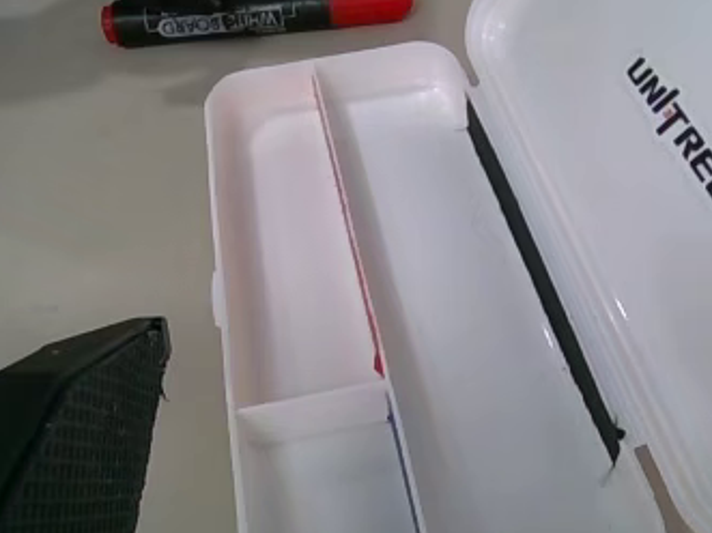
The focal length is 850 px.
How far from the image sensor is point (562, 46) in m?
0.24

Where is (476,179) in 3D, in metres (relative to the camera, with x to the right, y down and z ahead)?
(0.037, -0.027, 0.266)

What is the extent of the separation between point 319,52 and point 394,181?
8.6cm

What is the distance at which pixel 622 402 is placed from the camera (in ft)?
0.62

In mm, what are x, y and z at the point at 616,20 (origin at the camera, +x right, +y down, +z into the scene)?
(68, -64, 220)

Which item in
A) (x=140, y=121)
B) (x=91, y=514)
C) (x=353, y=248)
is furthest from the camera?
(x=140, y=121)

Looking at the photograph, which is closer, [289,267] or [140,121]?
[289,267]

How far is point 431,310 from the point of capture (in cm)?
23.7

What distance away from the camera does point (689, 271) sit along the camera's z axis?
0.19m

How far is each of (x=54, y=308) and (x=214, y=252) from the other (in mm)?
49

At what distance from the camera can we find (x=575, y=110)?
23.0cm

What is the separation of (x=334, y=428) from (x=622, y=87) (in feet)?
0.37

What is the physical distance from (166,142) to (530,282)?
5.45 inches

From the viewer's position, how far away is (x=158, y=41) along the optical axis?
0.34 metres

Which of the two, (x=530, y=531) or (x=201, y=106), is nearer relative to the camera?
(x=530, y=531)

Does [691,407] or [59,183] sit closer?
[691,407]

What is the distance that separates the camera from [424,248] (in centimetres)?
25.1

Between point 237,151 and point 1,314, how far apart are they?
3.51 inches

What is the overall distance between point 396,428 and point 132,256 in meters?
0.11

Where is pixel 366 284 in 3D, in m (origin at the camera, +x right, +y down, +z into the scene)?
(0.003, 0.005, 0.227)

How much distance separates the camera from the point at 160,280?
0.842 feet

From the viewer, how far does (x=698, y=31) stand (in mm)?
192

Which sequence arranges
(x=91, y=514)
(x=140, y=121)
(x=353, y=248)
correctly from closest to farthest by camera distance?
(x=91, y=514) → (x=353, y=248) → (x=140, y=121)
